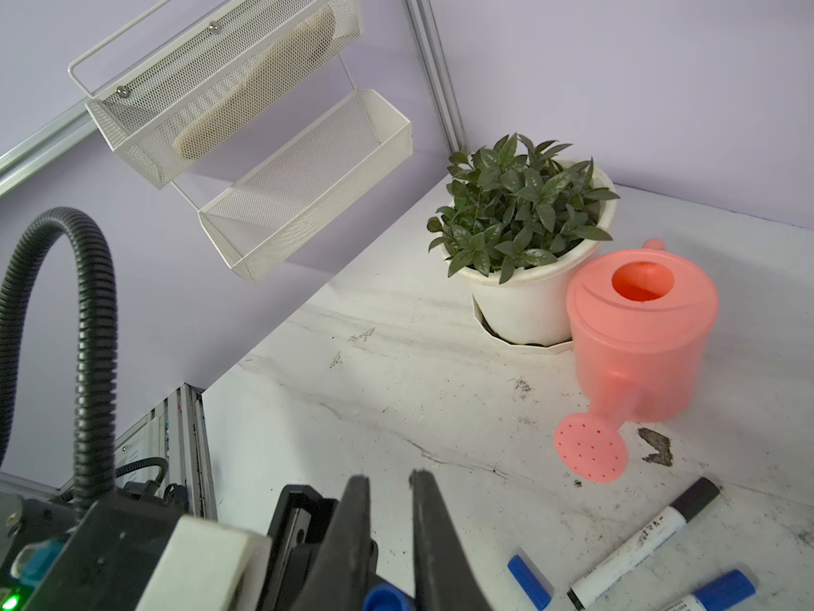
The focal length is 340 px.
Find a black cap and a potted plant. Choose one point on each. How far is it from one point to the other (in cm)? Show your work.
Black cap: pixel (697, 497), depth ≈ 26.1 cm
Potted plant: pixel (524, 225), depth ≈ 28.7 cm
Gap across the image ≈ 23.4 cm
Depth gap = 28.7 - 26.1 = 2.6 cm
Distance = sqrt(gap across the image^2 + depth gap^2) = sqrt(23.4^2 + 2.6^2) = 23.5 cm
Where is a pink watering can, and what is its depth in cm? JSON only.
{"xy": [636, 306], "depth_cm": 25.8}
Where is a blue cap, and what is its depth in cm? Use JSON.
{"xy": [731, 588], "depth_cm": 22.8}
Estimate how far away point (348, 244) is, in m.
0.714
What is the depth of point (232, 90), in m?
0.390
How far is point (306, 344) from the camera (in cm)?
59.1
